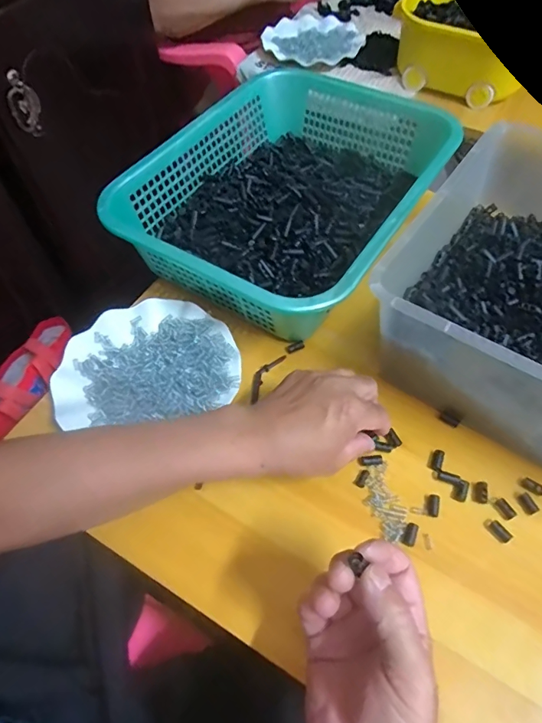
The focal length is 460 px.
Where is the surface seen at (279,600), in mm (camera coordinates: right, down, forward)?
(6, 193, 369)

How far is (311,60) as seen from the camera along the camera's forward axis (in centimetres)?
81.9

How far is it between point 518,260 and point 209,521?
0.409 meters

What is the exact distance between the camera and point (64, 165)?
2.714 feet

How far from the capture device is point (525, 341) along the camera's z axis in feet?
1.499

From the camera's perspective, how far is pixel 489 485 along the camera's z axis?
40.7cm

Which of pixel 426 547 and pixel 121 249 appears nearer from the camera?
pixel 426 547

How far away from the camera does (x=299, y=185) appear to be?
575mm

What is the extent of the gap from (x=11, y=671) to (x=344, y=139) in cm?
73.0

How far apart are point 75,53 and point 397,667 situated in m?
0.916

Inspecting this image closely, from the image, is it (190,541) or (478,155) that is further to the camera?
(478,155)

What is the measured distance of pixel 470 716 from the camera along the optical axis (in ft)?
1.064

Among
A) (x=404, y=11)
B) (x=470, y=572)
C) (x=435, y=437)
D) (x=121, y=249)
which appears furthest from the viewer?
(x=121, y=249)

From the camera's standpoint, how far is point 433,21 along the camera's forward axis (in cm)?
73.2

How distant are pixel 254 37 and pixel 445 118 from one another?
24.74 inches

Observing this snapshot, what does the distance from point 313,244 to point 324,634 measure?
1.235 ft

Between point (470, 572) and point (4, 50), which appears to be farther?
point (4, 50)

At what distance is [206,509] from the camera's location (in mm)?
402

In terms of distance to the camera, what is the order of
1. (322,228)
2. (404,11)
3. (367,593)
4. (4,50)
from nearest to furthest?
(367,593), (322,228), (4,50), (404,11)

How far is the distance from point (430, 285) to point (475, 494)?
0.675 feet

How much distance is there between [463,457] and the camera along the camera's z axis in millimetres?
425

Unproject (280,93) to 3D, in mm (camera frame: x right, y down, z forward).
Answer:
(14, -378, 646)

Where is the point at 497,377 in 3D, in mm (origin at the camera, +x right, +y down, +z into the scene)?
(221, 16, 446)
